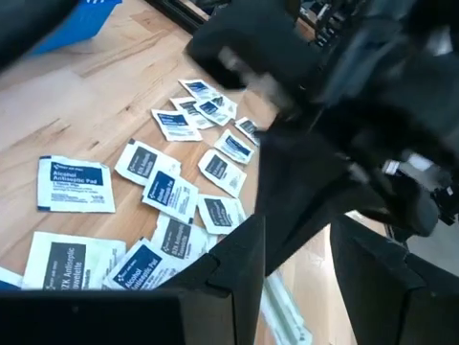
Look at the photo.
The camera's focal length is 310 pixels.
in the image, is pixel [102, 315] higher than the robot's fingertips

No.

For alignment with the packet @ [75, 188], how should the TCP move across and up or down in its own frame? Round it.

16 cm to the left and 3 cm down.

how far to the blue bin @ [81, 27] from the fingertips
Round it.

37 cm.

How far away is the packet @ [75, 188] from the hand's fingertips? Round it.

20 cm.

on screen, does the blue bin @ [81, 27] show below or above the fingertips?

Above.

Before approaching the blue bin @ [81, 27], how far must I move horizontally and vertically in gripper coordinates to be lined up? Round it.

22 cm to the left and 9 cm up.

